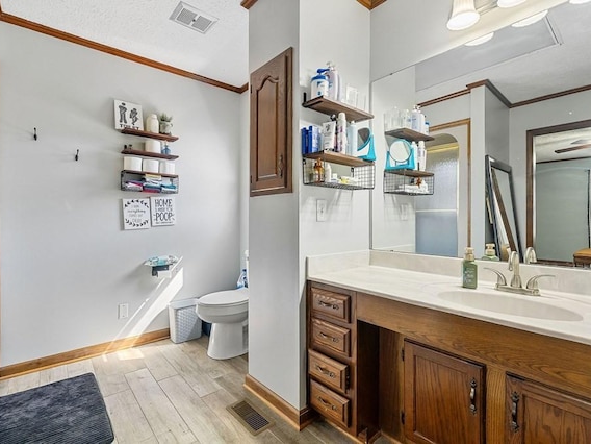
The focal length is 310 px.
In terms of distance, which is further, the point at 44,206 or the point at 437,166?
the point at 44,206

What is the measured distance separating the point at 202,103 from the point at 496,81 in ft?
8.40

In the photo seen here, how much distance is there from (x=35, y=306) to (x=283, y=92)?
241 cm

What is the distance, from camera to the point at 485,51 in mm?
1702

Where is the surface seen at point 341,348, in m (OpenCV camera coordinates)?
(0.24, 0.66, 1.62)

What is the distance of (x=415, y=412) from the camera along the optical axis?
144 centimetres

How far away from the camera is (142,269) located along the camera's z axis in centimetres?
280

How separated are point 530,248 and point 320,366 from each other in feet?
3.93

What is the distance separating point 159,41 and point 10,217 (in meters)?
1.77

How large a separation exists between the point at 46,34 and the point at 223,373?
2936 millimetres

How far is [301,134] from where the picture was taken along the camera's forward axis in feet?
5.81

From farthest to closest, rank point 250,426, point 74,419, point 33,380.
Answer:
point 33,380, point 250,426, point 74,419

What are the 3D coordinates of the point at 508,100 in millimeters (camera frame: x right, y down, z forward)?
(1079, -617, 1631)

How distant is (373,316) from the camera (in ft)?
4.90

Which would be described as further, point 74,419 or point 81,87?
point 81,87

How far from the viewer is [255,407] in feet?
6.39

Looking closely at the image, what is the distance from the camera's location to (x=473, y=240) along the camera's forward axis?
5.73 ft

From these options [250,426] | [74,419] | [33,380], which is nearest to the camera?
[74,419]

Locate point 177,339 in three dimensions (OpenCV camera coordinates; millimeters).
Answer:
(-1109, 1096, 2870)

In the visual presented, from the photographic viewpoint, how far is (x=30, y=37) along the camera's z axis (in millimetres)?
2270

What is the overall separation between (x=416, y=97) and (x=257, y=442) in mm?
2201

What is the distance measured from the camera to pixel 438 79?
1887 mm
